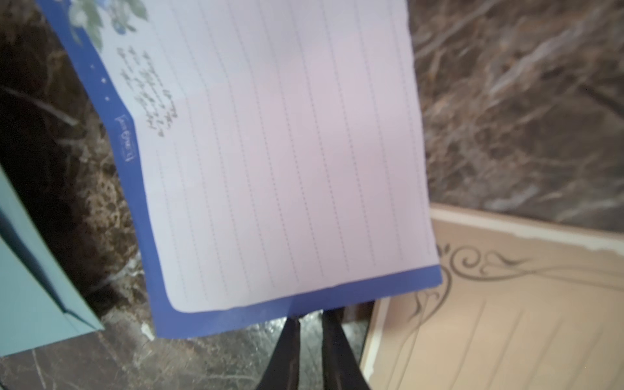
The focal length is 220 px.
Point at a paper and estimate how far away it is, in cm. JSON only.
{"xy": [267, 92], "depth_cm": 7.5}
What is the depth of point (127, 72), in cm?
8.2
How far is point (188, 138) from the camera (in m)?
0.084
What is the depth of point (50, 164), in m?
0.103
